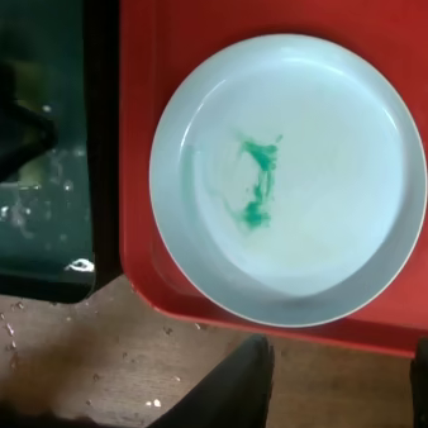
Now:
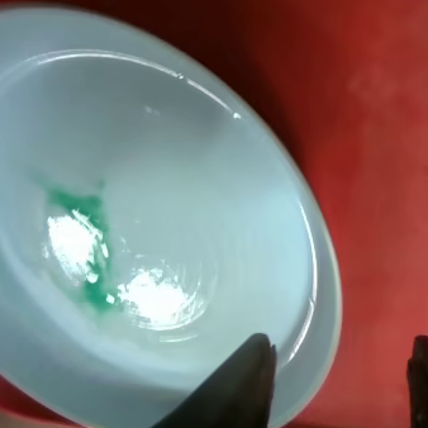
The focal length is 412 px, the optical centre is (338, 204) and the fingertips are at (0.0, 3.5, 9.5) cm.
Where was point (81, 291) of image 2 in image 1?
[242, 212]
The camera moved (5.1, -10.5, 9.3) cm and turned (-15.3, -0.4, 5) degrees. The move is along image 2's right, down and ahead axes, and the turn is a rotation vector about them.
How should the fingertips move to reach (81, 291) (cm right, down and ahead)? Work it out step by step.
Match in image 1: (242, 212)
Lens distortion: small
Without the rotation = (242, 212) rotated by (15.3, 0.4, -5) degrees = (239, 109)
Parallax in y = 109 - 291 = -182 px
Pixels from centre = 109 - 204 = -95 px
Depth = (focal length * move down - pixels from centre * move ahead) / parallax = (412 * (-10.5) - (-95) * 9.3) / (-182) = (-4326 - (-883.5)) / (-182) = -3442.5 / (-182) = 18.9 cm
Right of the camera: about -11.9 cm
Down from the camera: about 4.1 cm
Offset = (right, down, depth) - fingertips = (-11.9, 4.1, 18.9) - (0.0, 3.5, 9.5) = (-11.9, 0.6, 9.4) cm
Would closing now pinch that exact spot? no
